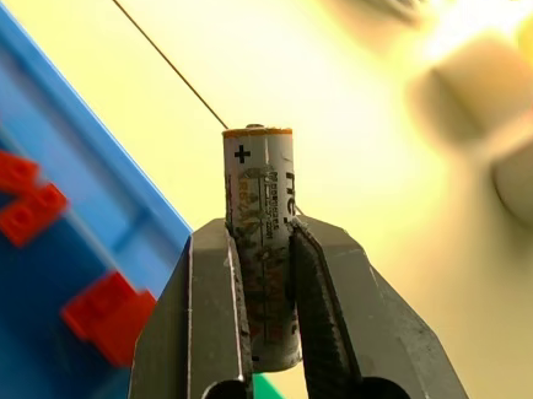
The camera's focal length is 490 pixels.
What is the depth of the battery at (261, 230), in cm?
9.6
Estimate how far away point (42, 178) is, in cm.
20.7
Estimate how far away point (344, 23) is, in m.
0.400
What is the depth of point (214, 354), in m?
0.062
